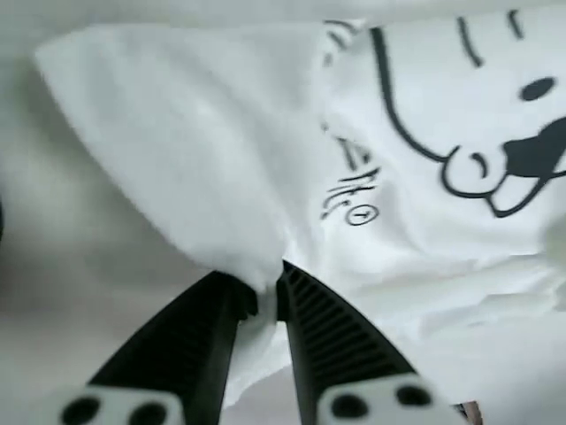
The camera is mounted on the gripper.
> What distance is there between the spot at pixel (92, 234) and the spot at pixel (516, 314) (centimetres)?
Estimated: 23.6 cm.
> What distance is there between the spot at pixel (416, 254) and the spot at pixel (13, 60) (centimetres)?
Estimated: 18.5 cm.
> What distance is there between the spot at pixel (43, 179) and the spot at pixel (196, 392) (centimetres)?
Estimated: 9.6 cm.
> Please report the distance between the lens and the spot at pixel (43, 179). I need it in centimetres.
It's roughly 14.1 cm from the lens.
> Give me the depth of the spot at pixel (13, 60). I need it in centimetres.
Maybe 11.7 cm.
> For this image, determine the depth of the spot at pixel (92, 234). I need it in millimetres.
Somewhere near 157 mm.
